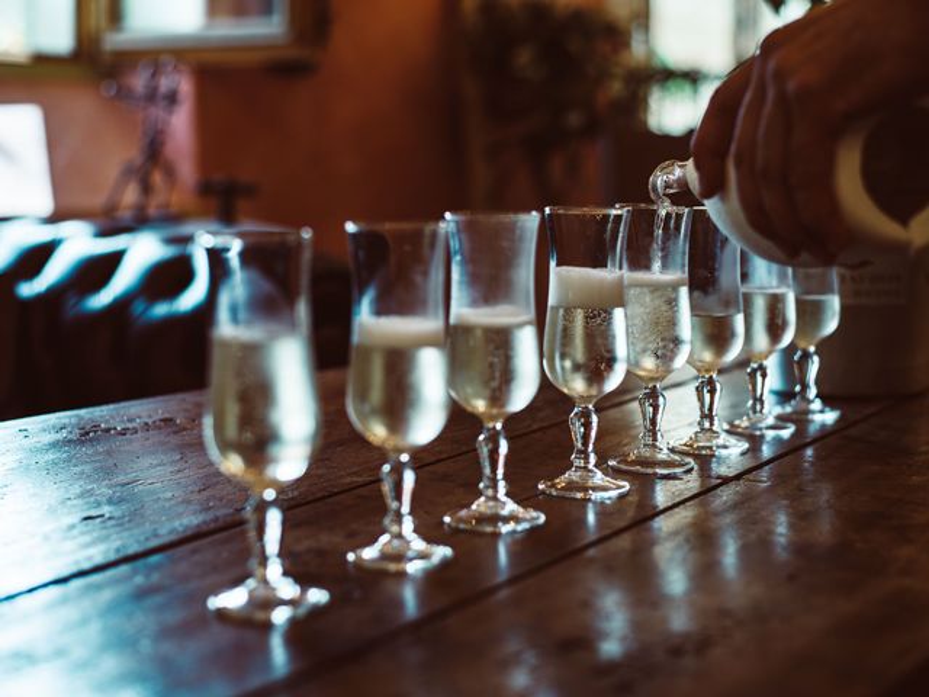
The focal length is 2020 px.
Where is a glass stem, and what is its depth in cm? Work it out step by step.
Location: (266, 537)
Endpoints: (263, 491), (267, 584)
Span in the image = sqrt((267 - 263)^2 + (584 - 491)^2) = 93 px
True span ≈ 4.2 cm
Distance from the camera = focal length * true span / span in the image = 2020 * 4.2 / 93 = 91.2 cm
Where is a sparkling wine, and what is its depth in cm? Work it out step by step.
Location: (262, 405)
Endpoints: (257, 328), (266, 487)
Span in the image = sqrt((266 - 257)^2 + (487 - 328)^2) = 159 px
True span ≈ 7.0 cm
Distance from the camera = focal length * true span / span in the image = 2020 * 7.0 / 159 = 88.9 cm
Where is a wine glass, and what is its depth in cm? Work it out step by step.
Location: (263, 402)
Endpoints: (257, 231), (266, 623)
Span in the image = sqrt((266 - 257)^2 + (623 - 231)^2) = 392 px
True span ≈ 17.4 cm
Distance from the camera = focal length * true span / span in the image = 2020 * 17.4 / 392 = 89.7 cm
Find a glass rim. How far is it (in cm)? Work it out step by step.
Location: (251, 235)
Endpoints: (193, 237), (312, 233)
Span in the image = sqrt((312 - 193)^2 + (237 - 233)^2) = 119 px
True span ≈ 5.4 cm
Distance from the camera = focal length * true span / span in the image = 2020 * 5.4 / 119 = 91.7 cm
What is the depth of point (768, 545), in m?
0.99
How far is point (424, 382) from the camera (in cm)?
94.1
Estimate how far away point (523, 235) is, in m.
1.02
